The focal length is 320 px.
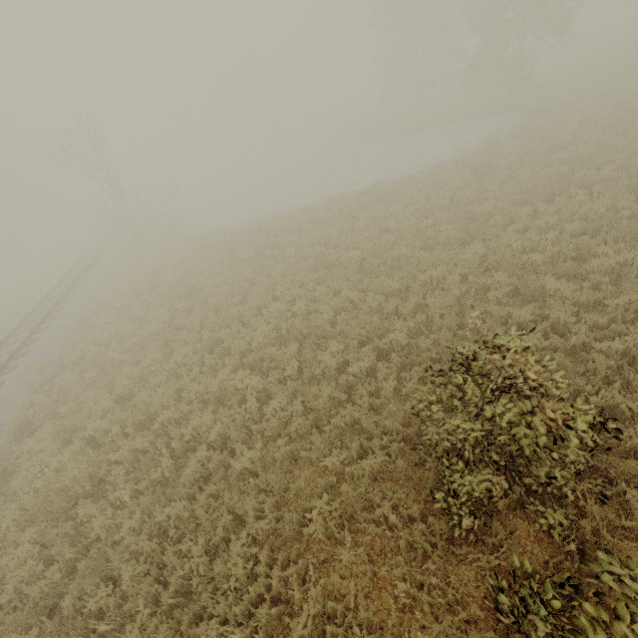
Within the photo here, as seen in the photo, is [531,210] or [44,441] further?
[531,210]

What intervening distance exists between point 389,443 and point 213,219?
23.9 meters

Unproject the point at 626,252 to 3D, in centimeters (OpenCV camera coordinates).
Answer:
(679, -146, 705)

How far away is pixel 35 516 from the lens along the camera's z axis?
21.7 feet

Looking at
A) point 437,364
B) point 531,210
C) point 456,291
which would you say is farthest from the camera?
point 531,210

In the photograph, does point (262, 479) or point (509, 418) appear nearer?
point (509, 418)

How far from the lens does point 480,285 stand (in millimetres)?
8164

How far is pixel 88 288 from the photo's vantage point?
18203 mm

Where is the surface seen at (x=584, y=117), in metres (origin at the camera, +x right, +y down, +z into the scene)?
(12.95, -9.84, 15.55)

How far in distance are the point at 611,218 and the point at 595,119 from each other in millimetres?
11669

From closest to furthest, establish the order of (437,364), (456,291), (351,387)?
(437,364) → (351,387) → (456,291)

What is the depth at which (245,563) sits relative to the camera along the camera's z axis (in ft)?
15.9

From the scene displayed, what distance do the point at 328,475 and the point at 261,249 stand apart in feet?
38.6

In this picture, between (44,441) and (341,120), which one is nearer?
(44,441)

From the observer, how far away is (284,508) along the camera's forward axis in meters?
5.28

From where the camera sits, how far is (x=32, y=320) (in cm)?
1597

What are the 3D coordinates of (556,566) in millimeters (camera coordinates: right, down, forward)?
(2917, 3040, 3914)

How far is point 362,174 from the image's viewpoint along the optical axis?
22.3 metres

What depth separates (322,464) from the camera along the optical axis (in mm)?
5457

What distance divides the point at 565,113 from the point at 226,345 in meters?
21.6
